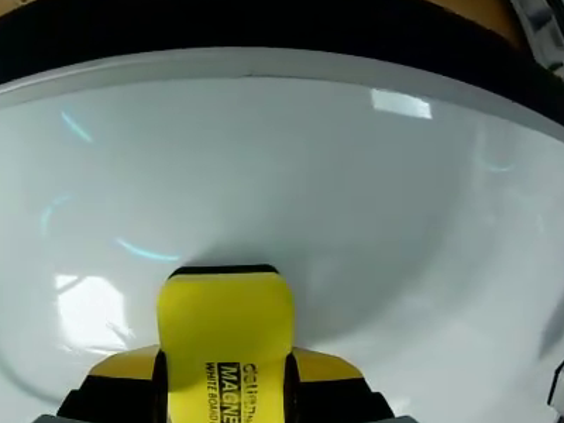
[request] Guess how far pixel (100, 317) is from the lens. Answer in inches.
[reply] 4.5
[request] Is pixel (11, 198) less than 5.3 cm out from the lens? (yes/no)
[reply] no
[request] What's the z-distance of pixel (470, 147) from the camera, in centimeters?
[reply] 14.7
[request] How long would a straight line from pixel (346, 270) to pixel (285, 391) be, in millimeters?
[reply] 62
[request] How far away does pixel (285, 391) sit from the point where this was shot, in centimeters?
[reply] 8.7
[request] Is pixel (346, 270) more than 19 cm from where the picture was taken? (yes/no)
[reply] no
